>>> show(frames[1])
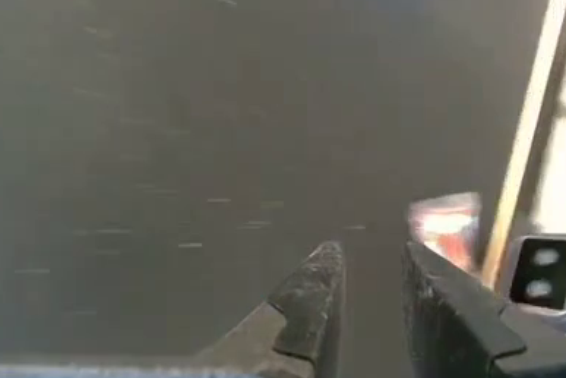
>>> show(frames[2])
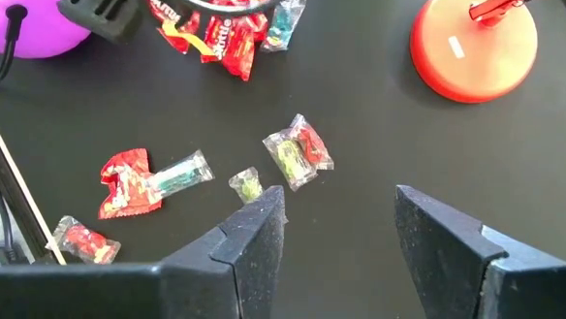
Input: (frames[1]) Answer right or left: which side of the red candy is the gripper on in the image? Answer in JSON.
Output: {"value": "left"}
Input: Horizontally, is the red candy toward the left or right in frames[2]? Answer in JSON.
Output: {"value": "left"}
